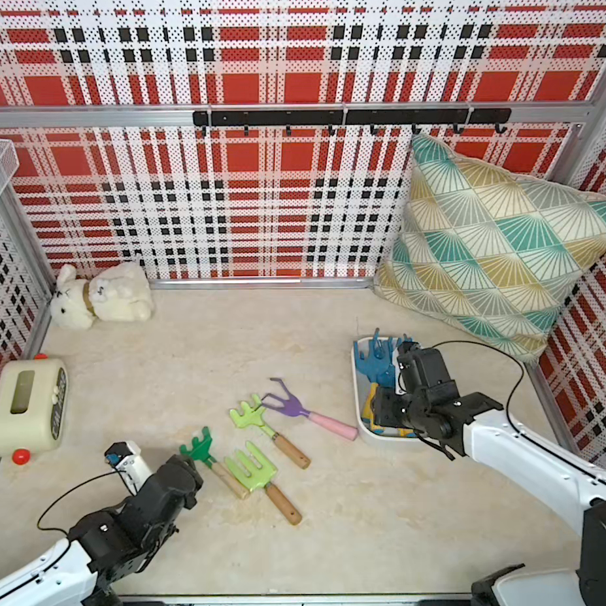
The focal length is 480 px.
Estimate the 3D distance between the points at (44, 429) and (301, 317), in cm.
62.3
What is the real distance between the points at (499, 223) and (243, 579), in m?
0.79
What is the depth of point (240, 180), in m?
1.06
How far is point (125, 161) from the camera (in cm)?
101.8
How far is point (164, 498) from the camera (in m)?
0.62
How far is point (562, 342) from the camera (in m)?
1.05
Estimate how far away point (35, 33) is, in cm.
81.8
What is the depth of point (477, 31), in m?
0.82
